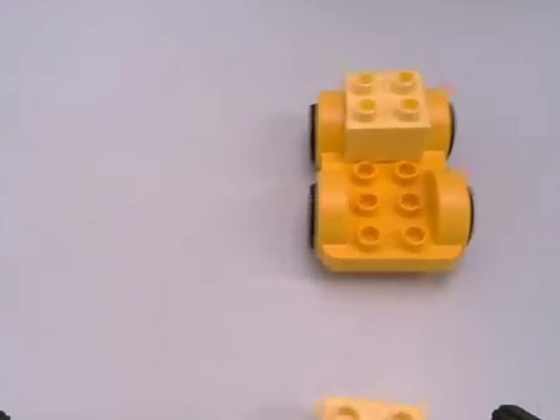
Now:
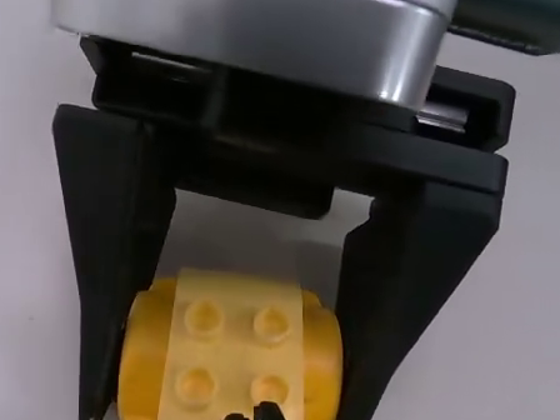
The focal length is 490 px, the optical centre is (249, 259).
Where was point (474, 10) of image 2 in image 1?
moved
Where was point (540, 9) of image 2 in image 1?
moved
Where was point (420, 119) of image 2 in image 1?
out of view
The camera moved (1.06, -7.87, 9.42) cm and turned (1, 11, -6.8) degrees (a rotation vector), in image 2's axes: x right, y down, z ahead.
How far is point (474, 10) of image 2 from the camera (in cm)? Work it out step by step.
Same point in image 1: it moved, so can't triangulate
Depth ≈ 8.8 cm
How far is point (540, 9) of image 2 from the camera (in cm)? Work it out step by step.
Same point in image 1: it moved, so can't triangulate
Depth ≈ 8.7 cm
